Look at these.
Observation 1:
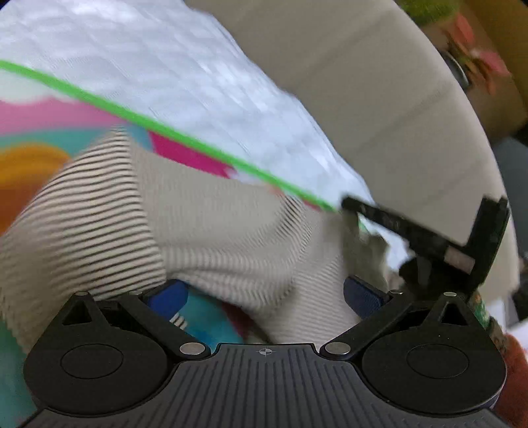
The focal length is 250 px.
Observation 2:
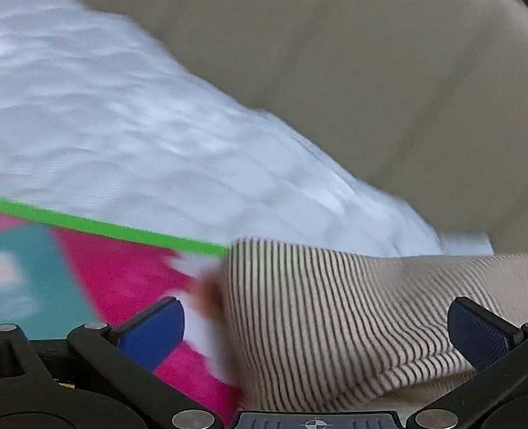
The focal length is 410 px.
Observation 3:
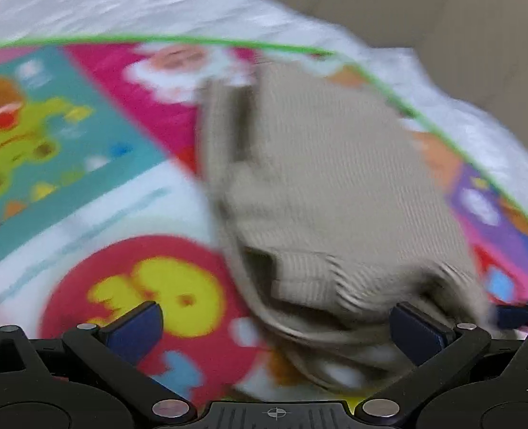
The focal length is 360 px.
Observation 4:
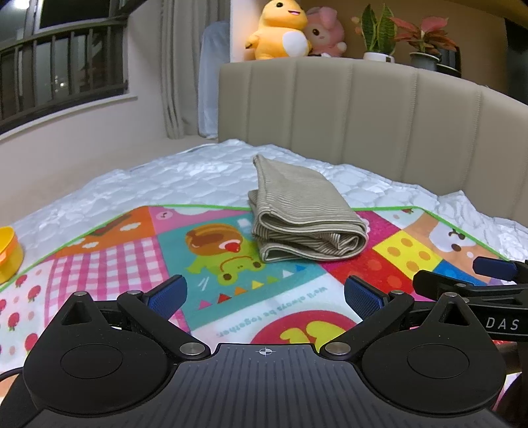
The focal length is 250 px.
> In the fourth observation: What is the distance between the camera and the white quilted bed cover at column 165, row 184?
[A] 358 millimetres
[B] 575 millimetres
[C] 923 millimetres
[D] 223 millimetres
[B]
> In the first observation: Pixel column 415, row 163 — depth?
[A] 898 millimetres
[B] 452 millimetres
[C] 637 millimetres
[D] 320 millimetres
[B]
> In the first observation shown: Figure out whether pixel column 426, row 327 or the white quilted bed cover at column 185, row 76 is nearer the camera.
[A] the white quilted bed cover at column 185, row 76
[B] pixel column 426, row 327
[B]
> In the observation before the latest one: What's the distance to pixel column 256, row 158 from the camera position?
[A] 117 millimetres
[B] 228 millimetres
[B]
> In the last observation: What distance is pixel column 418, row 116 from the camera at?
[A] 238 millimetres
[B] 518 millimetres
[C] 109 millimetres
[B]
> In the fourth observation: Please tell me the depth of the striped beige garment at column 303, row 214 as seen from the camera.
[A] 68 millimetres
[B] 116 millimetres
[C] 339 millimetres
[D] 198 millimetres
[C]
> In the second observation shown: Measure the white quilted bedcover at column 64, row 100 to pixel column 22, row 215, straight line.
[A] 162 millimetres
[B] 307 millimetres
[A]
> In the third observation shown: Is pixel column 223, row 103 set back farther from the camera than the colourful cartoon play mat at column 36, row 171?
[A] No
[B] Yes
[B]
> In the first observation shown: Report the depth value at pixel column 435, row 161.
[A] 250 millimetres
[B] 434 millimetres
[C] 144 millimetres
[B]
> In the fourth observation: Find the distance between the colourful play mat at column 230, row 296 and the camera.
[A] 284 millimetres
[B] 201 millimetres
[A]
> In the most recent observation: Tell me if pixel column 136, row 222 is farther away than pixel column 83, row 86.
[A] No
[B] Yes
[A]
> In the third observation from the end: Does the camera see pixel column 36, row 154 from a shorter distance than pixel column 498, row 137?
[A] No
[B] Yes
[B]
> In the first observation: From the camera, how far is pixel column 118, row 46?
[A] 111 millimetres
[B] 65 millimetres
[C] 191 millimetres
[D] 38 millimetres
[C]
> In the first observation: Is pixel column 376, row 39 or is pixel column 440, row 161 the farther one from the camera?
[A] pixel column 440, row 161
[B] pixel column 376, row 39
[A]
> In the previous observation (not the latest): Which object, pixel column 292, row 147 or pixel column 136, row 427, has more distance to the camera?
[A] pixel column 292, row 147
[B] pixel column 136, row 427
[A]
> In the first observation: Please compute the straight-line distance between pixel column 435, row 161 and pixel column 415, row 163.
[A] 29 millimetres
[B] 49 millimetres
[B]
